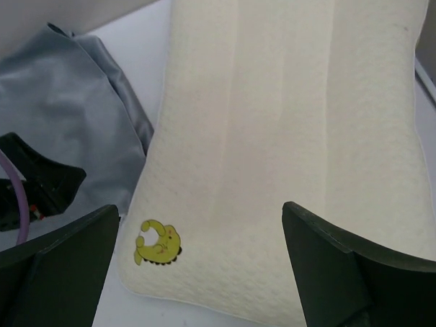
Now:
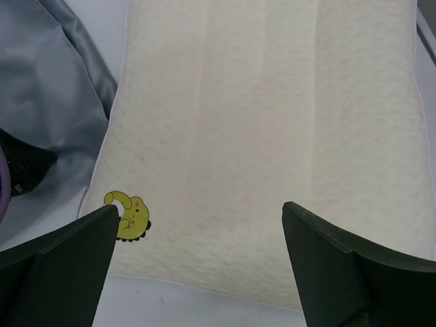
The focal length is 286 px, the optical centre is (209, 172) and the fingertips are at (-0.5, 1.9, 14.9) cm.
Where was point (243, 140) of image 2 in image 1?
[264, 176]
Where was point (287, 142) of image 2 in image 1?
[303, 179]
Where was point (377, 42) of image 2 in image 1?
[380, 97]
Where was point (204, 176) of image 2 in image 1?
[229, 208]
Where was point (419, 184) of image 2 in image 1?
[422, 222]
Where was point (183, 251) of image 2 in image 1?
[209, 275]
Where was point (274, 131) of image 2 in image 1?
[291, 168]
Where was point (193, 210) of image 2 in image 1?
[219, 238]
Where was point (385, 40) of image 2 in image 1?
[386, 95]
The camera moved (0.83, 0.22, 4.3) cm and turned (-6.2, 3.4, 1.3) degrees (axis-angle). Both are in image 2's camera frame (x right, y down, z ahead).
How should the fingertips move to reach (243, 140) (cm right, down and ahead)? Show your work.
Match in image 1: (264, 176)
Lens distortion: small
Without the rotation = (264, 176) rotated by (6.2, -3.4, -1.3) degrees = (246, 144)
Parallax in y = 144 - 140 = 4 px, too small to triangulate
Depth ~ 27.6 cm
Right of the camera = (x - centre x) * depth / focal length = (243 - 209) * 27.6 / 286 = 3.3 cm
Down from the camera = (y - centre y) * depth / focal length = (140 - 172) * 27.6 / 286 = -3.1 cm
From the fingertips = (right, down, depth) - fingertips = (3.3, -3.1, 27.6) - (-0.5, 1.9, 14.9) = (3.8, -5.0, 12.7) cm
Would the fingertips close on that exact spot? no
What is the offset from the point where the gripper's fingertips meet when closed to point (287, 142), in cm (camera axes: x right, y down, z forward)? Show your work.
Match in image 1: (303, 179)
Lens distortion: small
Without the rotation = (303, 179) rotated by (6.2, -3.4, -1.3) degrees = (285, 146)
Parallax in y = 146 - 142 = 4 px, too small to triangulate
Depth ~ 27.1 cm
Right of the camera = (x - centre x) * depth / focal length = (287 - 209) * 27.1 / 286 = 7.4 cm
Down from the camera = (y - centre y) * depth / focal length = (142 - 172) * 27.1 / 286 = -2.8 cm
From the fingertips = (right, down, depth) - fingertips = (7.4, -2.8, 27.1) - (-0.5, 1.9, 14.9) = (7.9, -4.7, 12.2) cm
Would the fingertips close on that exact spot? no
